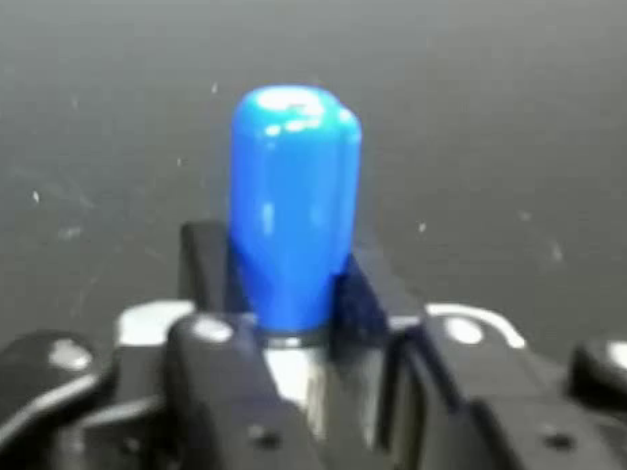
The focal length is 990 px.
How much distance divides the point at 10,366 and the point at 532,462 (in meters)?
0.06

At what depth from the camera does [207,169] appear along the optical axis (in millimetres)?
341

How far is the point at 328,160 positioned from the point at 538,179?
0.783 feet

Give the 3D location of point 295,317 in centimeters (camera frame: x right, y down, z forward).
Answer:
(-0.3, 1.3, 15.9)

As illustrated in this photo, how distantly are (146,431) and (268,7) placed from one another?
9.55 inches

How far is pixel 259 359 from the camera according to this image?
0.408 feet

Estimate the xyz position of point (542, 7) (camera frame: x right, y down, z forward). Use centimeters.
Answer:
(7.8, -8.0, 36.9)

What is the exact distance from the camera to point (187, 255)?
157 mm

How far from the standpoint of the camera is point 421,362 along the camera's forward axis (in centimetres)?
13.5

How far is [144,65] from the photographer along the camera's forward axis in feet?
1.08

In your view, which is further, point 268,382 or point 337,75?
point 337,75

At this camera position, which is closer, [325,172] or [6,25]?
[325,172]

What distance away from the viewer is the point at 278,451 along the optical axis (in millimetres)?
99

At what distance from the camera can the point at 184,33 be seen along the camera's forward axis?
13.07 inches

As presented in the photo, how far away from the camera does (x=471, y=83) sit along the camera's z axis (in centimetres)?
36.5

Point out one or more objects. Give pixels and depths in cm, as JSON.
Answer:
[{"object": "slim blue-capped grey marker", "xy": [293, 197], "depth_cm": 15.2}]

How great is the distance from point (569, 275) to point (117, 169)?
0.554 ft

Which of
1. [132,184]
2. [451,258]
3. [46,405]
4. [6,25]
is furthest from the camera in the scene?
[451,258]
